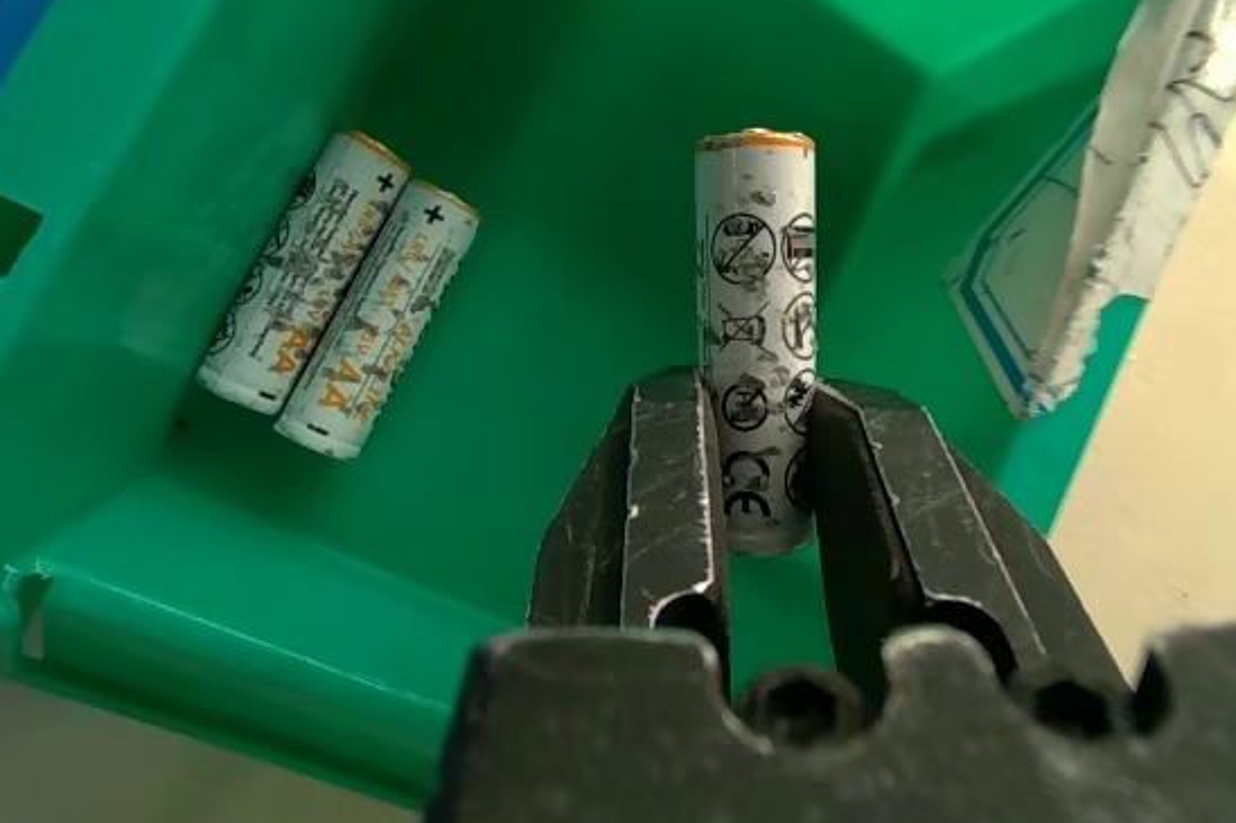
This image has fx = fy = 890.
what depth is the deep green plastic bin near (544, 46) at About 179 millimetres
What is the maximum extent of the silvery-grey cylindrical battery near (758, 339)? About 46 millimetres
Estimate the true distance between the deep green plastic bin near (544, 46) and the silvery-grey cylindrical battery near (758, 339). About 109 millimetres
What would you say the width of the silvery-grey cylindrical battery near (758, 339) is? About 13 millimetres
